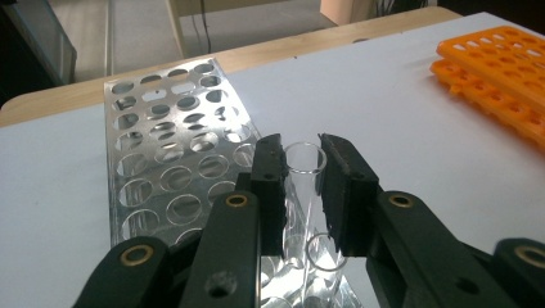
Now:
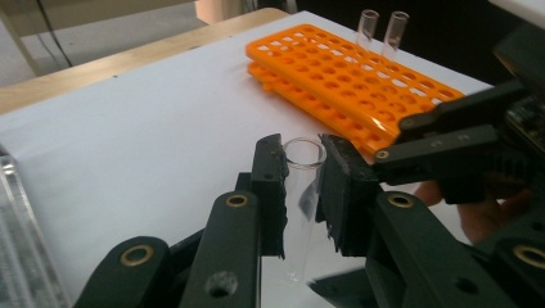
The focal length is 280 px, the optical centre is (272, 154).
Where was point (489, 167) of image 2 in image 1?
out of view
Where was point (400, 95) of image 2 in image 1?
out of view
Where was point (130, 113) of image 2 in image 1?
[314, 93]
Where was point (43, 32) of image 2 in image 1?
[196, 14]
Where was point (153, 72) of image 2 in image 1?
[329, 58]
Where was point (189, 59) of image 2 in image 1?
[362, 50]
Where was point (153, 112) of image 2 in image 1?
[335, 95]
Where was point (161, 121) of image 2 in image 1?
[343, 105]
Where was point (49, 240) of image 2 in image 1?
hidden
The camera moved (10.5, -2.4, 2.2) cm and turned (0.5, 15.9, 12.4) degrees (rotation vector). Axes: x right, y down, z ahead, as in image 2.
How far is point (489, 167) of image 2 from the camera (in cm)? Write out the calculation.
Match in image 1: out of view, so can't triangulate
Estimated depth ≈ 11.7 cm
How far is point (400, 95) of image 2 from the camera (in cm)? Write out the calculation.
Match in image 1: out of view, so can't triangulate
Estimated depth ≈ 29.3 cm
